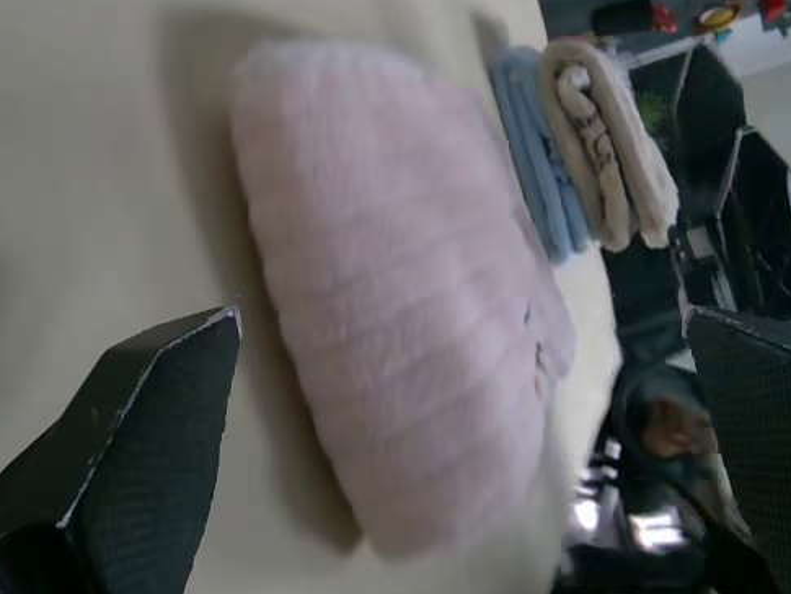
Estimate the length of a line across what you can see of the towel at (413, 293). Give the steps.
Physical span ≈ 13.0 cm
Edge pixels: (321, 41), (497, 522)
Span in pixels = √((497 - 321)² + (522 - 41)²) = 512 px
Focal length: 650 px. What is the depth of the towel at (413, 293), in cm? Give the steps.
Depth = focal length × physical span / span in pixels = 650 × 13.0 / 512 = 16.5 cm
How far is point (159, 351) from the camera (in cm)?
7.5
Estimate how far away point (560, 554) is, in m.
0.346
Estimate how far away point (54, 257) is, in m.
0.106
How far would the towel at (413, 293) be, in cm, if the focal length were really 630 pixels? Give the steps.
Depth = focal length × physical span / span in pixels = 630 × 13.0 / 512 = 16.0 cm
